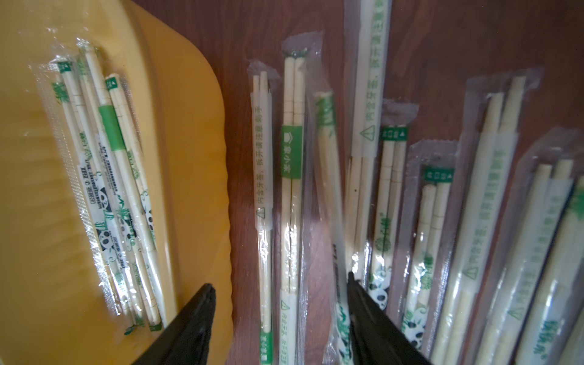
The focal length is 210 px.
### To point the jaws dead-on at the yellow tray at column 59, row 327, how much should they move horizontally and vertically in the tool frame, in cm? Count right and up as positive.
[-17.0, -7.3]

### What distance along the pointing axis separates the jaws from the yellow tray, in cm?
2.7

